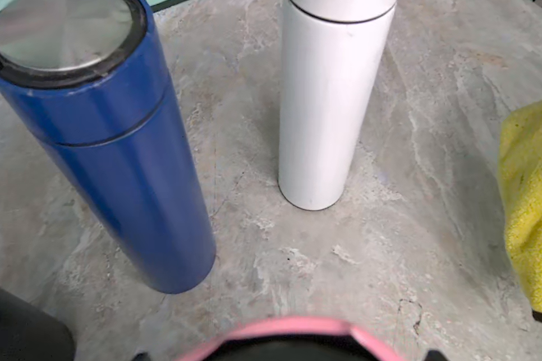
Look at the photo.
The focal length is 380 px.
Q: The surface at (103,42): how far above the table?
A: Roughly 22.3 cm
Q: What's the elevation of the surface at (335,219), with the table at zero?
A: Roughly 0.0 cm
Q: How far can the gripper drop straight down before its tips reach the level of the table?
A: Roughly 21.2 cm
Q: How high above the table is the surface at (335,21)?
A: Roughly 19.7 cm
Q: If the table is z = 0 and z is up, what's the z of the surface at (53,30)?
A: Roughly 22.5 cm
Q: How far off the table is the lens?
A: Roughly 31.9 cm
